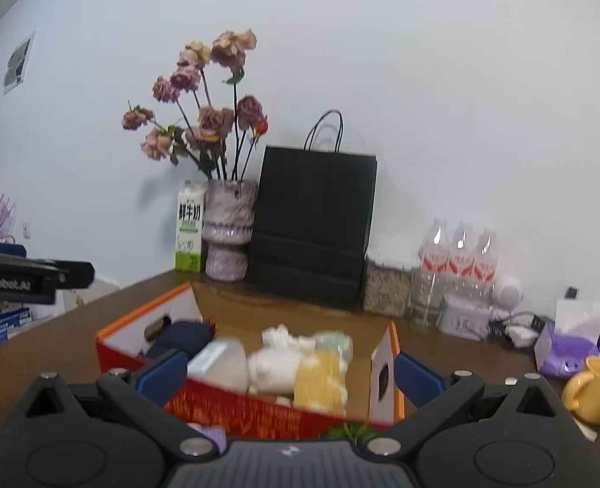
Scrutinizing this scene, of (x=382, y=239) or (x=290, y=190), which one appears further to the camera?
(x=382, y=239)

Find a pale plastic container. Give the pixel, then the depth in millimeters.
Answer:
(220, 364), 299 millimeters

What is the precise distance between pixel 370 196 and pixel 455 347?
34.2 cm

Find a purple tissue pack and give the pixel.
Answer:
(564, 351)

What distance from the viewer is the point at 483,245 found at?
2.151 feet

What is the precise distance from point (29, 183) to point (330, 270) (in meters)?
1.571

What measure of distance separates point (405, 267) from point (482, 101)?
451mm

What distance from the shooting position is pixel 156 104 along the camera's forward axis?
0.881 metres

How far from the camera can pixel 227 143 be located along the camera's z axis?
2.373 ft

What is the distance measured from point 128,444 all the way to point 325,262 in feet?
2.097

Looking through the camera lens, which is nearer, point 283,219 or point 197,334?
point 197,334

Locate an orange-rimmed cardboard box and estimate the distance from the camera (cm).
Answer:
(248, 409), 25.7 cm

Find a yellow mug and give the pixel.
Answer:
(594, 390)

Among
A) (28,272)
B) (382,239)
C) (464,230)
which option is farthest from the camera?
(382,239)

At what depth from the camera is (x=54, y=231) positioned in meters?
1.136

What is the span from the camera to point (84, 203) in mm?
1045

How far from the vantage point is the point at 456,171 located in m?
0.671

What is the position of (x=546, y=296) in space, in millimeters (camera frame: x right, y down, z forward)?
(631, 115, 631)

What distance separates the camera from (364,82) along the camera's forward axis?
0.702 meters

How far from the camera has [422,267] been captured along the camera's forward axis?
65.5 cm

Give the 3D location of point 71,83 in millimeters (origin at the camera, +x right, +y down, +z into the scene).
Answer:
(-980, -739, 1003)
